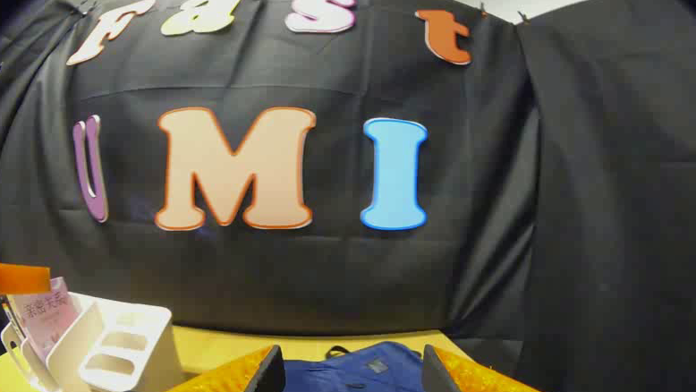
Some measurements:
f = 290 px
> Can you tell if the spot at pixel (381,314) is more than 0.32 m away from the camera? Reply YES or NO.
YES
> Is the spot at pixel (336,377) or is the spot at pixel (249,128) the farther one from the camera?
the spot at pixel (249,128)
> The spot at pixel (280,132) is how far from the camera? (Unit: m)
0.634 m
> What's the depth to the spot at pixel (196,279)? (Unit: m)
0.610 m
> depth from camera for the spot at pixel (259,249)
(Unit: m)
0.640 m
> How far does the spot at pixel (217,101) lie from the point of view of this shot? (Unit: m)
0.609 m
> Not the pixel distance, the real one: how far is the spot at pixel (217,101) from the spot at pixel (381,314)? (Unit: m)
0.744 m
